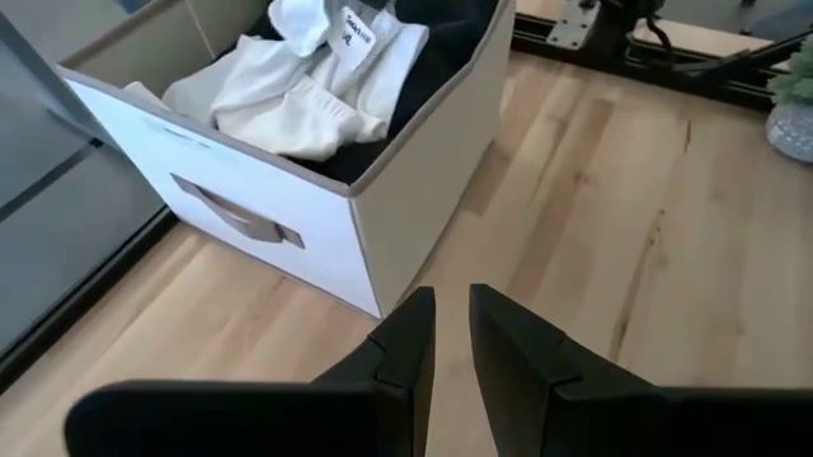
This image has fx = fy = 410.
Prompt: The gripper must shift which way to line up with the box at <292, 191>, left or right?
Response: Left.

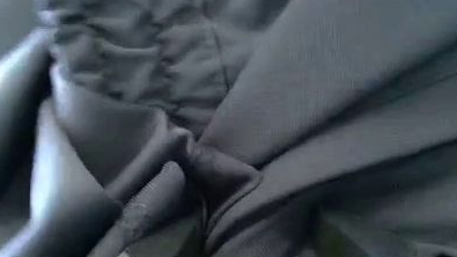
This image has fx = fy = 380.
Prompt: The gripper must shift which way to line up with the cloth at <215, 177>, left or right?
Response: Left.

